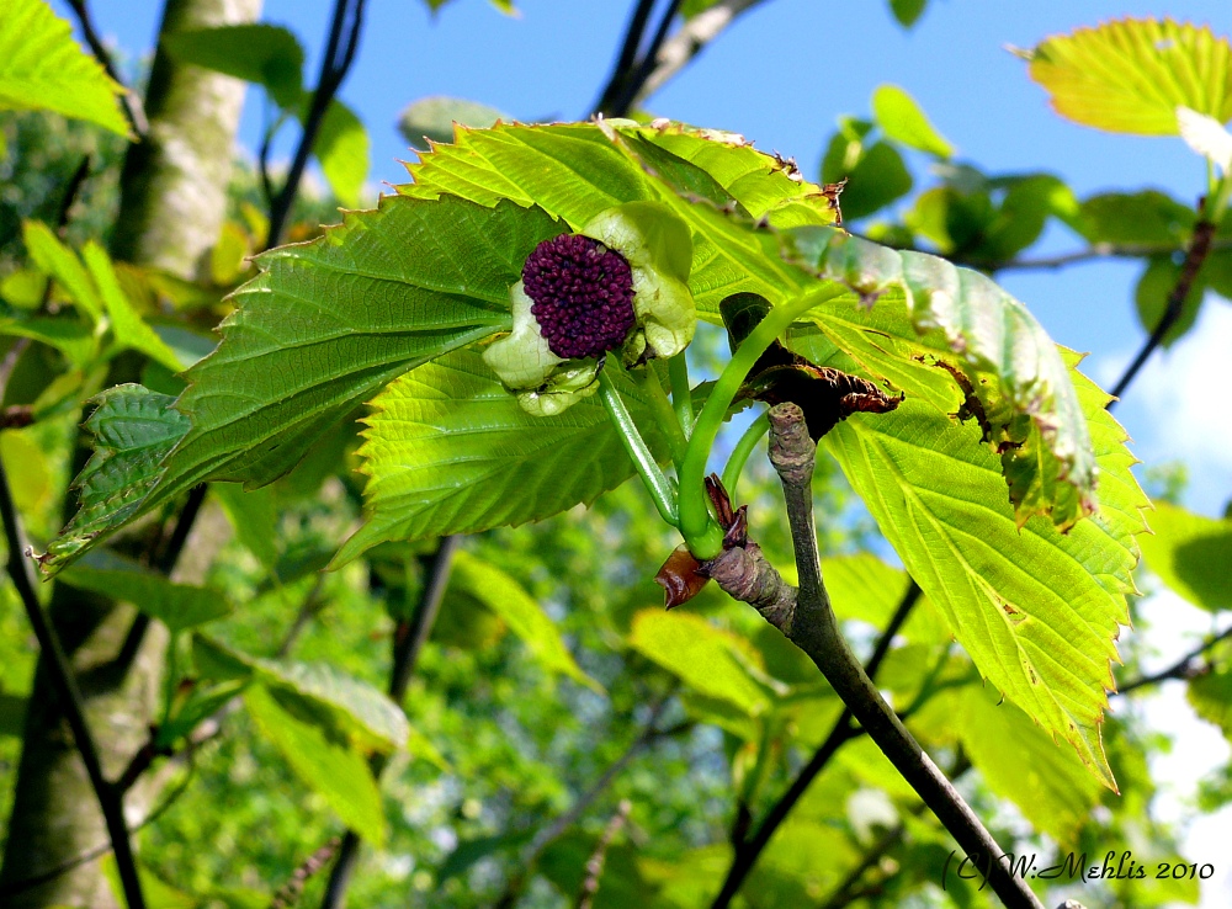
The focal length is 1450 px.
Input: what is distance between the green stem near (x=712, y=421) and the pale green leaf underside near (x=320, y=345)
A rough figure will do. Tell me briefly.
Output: About 6 centimetres apart.
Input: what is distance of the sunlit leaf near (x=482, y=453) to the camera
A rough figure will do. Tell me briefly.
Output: 26 centimetres, roughly.
